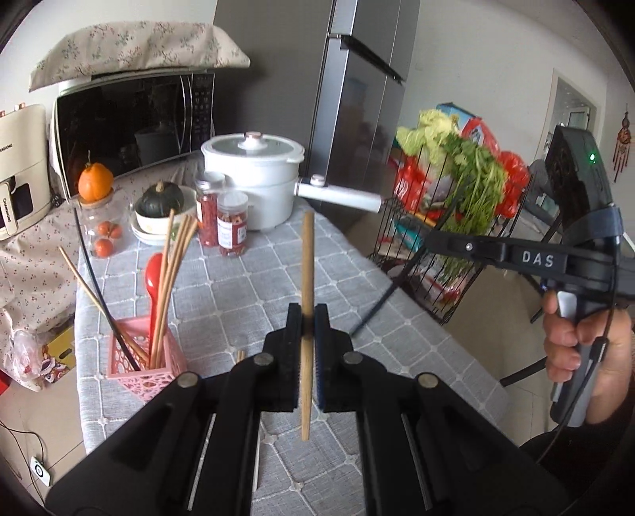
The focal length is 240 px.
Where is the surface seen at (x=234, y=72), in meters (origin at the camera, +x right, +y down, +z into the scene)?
(-0.260, -0.637, 0.678)

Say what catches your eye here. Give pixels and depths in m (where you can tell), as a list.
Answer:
- microwave (131, 123): 0.404 m
- red spoon (154, 274): 0.205 m
- white pot (254, 182): 0.458 m
- pink openwork holder (143, 357): 0.212 m
- light wooden chopstick (307, 254): 0.137 m
- black wire rack (456, 278)

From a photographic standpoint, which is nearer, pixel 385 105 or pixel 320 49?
pixel 320 49

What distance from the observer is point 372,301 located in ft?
1.41

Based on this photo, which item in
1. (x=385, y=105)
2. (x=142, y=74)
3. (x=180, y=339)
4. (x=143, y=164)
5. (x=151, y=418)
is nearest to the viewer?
(x=151, y=418)

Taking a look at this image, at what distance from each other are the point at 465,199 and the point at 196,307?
0.48m

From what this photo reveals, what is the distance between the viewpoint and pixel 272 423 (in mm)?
238

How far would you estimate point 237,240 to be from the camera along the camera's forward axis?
44.7 centimetres

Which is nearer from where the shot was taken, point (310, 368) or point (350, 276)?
point (310, 368)

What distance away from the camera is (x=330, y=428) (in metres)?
0.24

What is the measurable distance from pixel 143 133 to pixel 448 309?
0.88m

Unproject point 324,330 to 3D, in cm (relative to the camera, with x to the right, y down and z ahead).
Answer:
(0.7, 3.2, 9.5)

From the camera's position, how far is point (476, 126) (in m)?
0.34

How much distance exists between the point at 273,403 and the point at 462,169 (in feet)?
1.35

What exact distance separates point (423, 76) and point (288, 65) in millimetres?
2344

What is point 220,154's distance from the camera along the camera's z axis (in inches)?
16.78

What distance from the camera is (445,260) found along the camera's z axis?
486 mm

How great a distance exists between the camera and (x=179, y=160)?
62.0 centimetres
